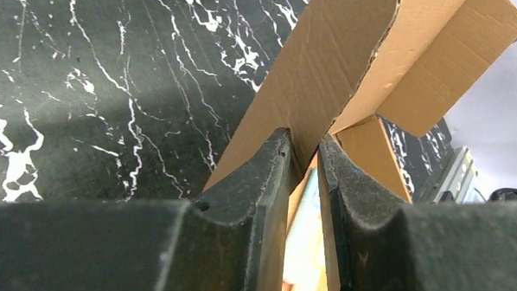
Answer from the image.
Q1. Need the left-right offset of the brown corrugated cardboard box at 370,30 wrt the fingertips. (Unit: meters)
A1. 0.021 metres to the right

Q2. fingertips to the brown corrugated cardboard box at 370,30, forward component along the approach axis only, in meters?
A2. about 0.007 metres

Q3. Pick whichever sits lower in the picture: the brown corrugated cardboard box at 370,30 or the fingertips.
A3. the fingertips

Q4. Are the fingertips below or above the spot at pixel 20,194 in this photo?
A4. above

